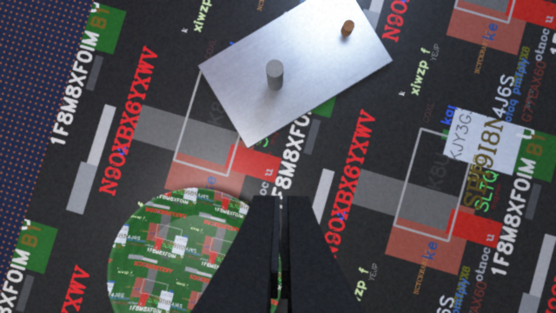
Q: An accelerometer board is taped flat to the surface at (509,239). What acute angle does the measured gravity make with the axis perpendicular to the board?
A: 0°
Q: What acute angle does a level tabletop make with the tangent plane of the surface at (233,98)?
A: 0°
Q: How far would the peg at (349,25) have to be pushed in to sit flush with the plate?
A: 1.6 centimeters
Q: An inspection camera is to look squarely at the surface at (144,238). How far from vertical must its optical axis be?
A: 23°
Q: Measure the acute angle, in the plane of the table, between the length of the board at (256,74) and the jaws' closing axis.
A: 32°
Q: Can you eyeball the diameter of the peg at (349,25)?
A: 1.4 centimeters
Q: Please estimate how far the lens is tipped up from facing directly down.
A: 2°
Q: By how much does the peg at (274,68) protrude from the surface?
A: 6.1 centimeters
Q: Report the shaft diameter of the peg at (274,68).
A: 1.9 centimeters
